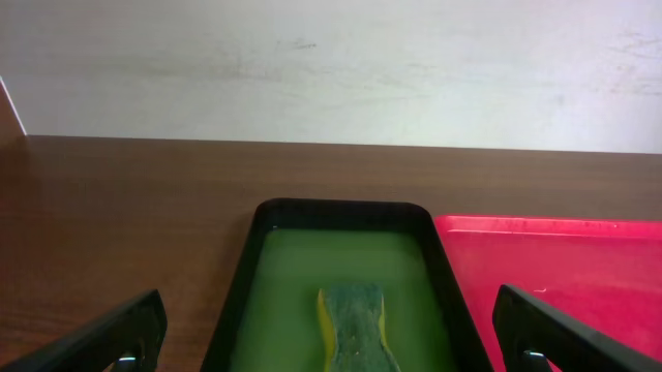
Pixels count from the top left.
i need the depth for the sponge located at (353, 320)
Report lengths in cm. No need to be exact.
Answer: 25 cm.
Depth estimate for the surface at (224, 293), please. Report lengths in cm. No need to be exact.
Answer: 31 cm.
quick q: the surface at (62, 24) farther from cam than the surface at (456, 297)? (Y/N)
Answer: Y.
Please compare the surface at (330, 268) and the surface at (533, 102) and say which is nearer to the camera.
Answer: The surface at (330, 268).
Give the depth of the surface at (157, 150) relative to the camera. Report lengths in cm. No need to be exact.
Answer: 57 cm.
The surface at (65, 102) is how far from the camera (cm)? No need to be exact.
Answer: 59 cm.
How far off is the surface at (157, 150) from the sponge located at (353, 320) (cm)? No need to be exact.
Answer: 48 cm.
